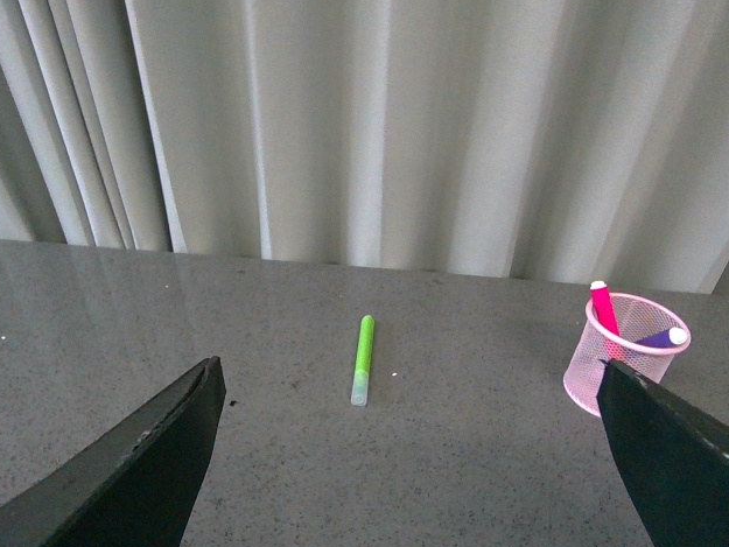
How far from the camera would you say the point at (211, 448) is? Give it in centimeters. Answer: approximately 9.4 cm
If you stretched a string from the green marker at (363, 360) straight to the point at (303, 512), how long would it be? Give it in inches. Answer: approximately 6.8 in
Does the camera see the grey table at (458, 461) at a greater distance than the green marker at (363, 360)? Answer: nope
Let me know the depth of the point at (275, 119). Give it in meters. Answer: approximately 0.590 m
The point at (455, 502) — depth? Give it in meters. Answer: approximately 0.368 m
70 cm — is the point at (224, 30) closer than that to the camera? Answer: yep
